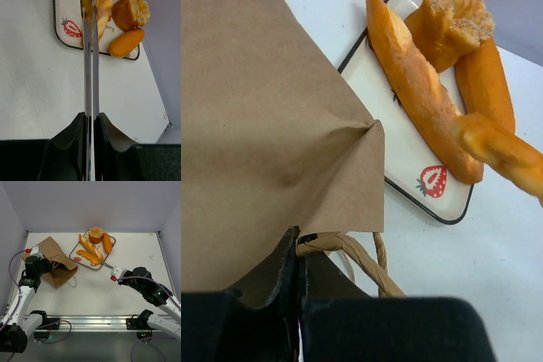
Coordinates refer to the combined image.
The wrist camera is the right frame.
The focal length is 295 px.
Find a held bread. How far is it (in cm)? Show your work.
Pixel: (514, 158)
Edge pixels: (503, 175), (527, 144)
Apparent span = sqrt((527 - 503)^2 + (175 - 144)^2) = 39 px
Real span: about 2.9 cm
Depth = focal length * real span / apparent span = 295 * 2.9 / 39 = 21.9 cm
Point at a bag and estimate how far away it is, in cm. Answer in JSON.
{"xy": [189, 128], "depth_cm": 21.4}
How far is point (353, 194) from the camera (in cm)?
14.0
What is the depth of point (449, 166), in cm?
43.3
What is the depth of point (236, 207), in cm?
22.3
